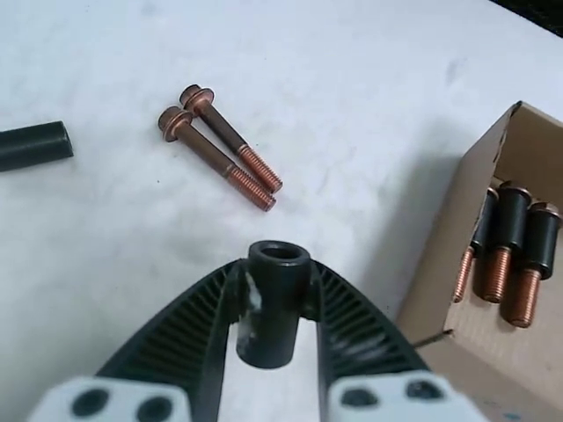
<question>How far from the camera would you say the gripped sleeve seen at (274, 326) is?</question>
<answer>Around 12.2 cm.</answer>
<question>The surface at (200, 374) or the surface at (254, 366), which one's closer?</question>
<answer>The surface at (200, 374).</answer>
<question>What's the distance to the surface at (133, 72) from the camera position?</question>
<answer>Around 24.8 cm.</answer>
<question>Please tell me whether the surface at (32, 35) or the surface at (537, 331) is farther from the camera.</question>
<answer>The surface at (32, 35).</answer>
<question>Range to the surface at (262, 174)?</question>
<answer>Around 21.7 cm.</answer>
<question>Estimate the distance that separates the surface at (32, 35) and the gripped sleeve seen at (274, 326).</question>
<answer>Around 24.6 cm.</answer>
<question>From where this photo was taken, how far away is the surface at (75, 152)?</question>
<answer>Around 20.9 cm.</answer>
